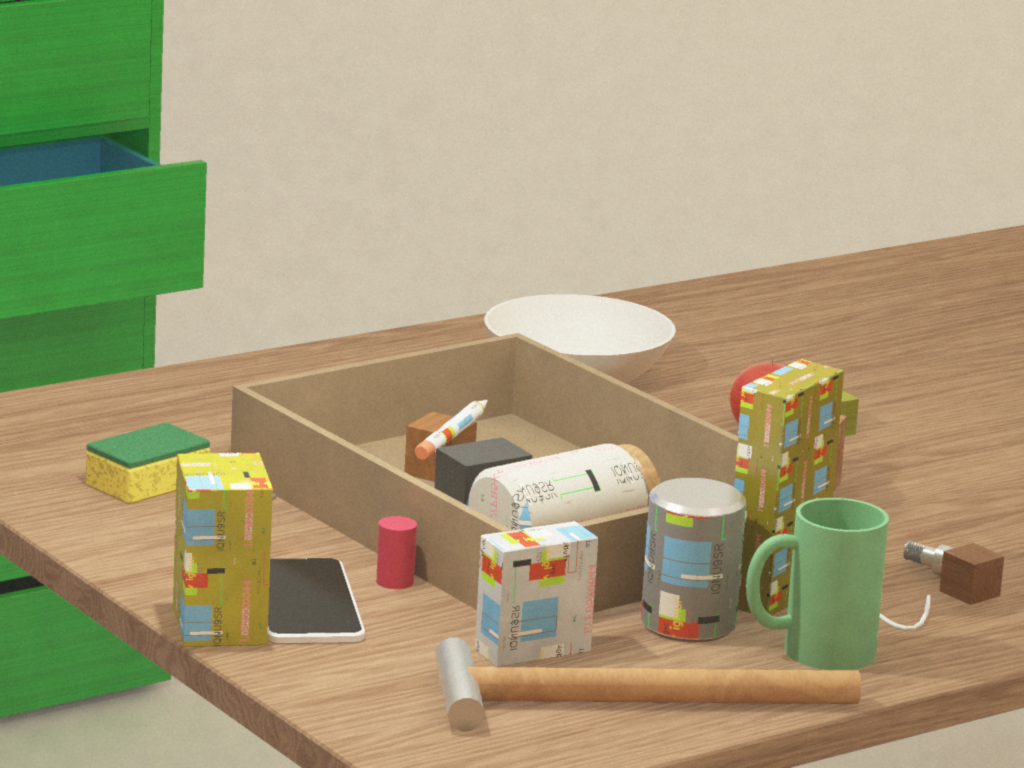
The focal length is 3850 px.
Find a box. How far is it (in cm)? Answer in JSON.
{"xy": [222, 549], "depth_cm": 286.5}
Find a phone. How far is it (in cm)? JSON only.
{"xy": [311, 603], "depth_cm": 295.9}
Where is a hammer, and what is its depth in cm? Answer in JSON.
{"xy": [627, 685], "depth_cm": 281.9}
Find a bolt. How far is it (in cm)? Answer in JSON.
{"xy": [925, 555], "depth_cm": 310.6}
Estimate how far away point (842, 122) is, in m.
6.985
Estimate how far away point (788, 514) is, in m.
2.990
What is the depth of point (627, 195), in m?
6.463
